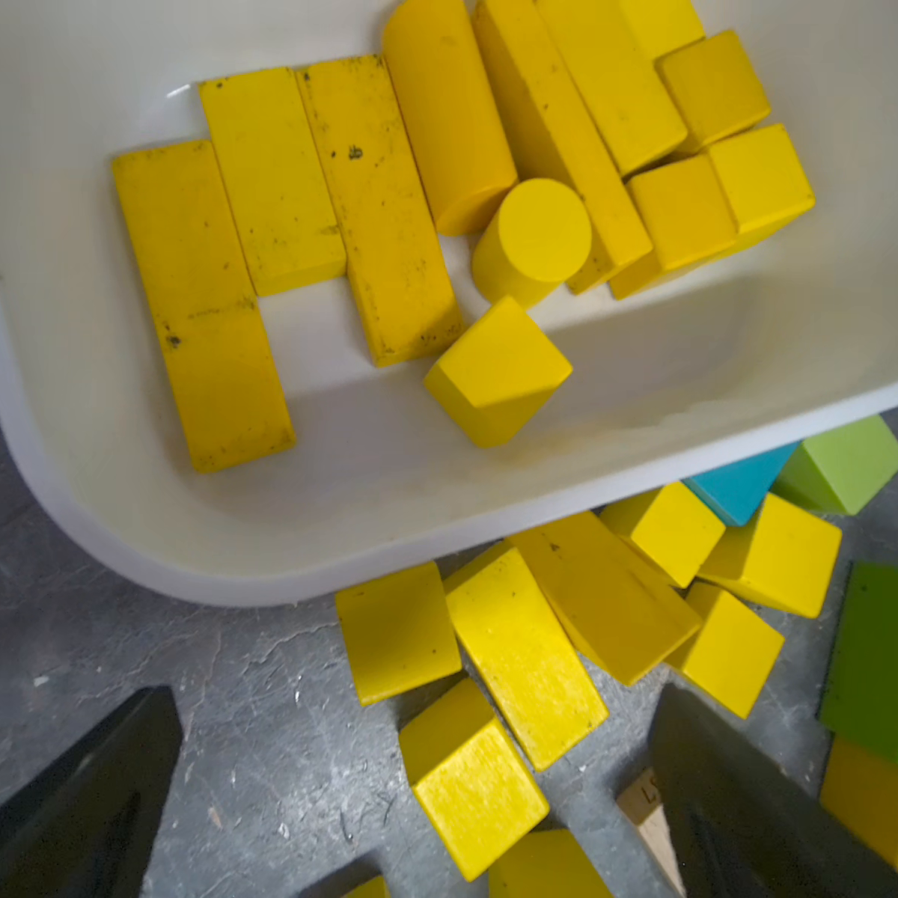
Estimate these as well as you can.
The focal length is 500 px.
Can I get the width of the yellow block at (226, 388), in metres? 0.029
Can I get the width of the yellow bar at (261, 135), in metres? 0.029
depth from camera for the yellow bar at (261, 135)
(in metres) 0.153
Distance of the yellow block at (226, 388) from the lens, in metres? 0.146
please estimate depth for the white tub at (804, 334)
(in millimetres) 165
